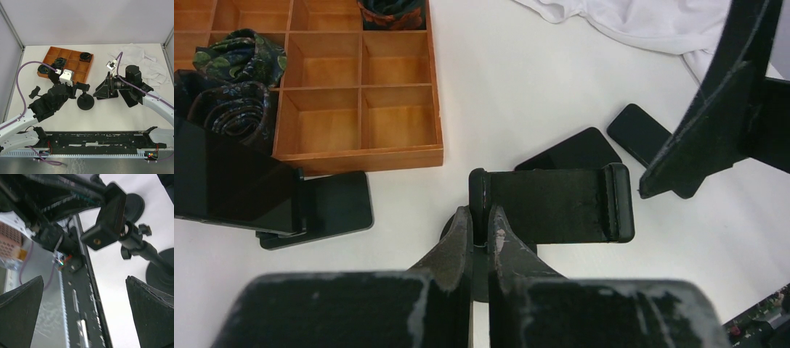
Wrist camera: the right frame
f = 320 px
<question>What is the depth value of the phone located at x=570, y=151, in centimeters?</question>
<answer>Around 41.7 centimetres.</answer>
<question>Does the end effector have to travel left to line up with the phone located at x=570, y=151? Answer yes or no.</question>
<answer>No.</answer>
